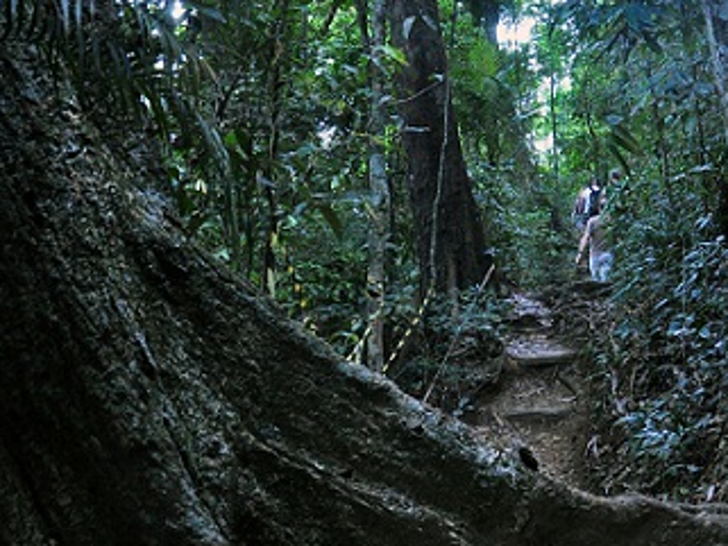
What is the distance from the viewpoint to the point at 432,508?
3.60 m

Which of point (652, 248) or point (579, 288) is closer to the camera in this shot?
point (652, 248)

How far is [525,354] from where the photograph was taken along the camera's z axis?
28.1ft

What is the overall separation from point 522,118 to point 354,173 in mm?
6231

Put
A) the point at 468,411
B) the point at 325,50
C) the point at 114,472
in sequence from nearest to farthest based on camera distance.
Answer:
the point at 114,472 < the point at 325,50 < the point at 468,411

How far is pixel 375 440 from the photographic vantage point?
366 centimetres

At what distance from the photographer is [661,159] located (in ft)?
26.8

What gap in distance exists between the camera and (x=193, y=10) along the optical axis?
4.46 meters

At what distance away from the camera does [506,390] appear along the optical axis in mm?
8188

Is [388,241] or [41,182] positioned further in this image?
[388,241]

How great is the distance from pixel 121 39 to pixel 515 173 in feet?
39.8

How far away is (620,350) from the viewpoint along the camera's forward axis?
283 inches

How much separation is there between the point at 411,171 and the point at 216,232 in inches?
135

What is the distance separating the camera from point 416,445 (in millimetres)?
3660

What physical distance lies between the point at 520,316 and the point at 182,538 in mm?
7025

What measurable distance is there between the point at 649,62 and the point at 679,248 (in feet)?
8.70

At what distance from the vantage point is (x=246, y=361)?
11.8ft

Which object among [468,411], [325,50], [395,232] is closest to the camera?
[325,50]

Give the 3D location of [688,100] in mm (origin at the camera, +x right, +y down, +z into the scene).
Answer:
(2924, -1558, 7973)

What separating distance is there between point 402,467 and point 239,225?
7.65 ft

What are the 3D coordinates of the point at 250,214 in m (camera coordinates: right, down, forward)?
(-0.62, -0.33, 5.14)

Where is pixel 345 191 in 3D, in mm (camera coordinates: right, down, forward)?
(-132, -627, 7051)

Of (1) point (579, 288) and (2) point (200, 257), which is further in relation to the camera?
(1) point (579, 288)
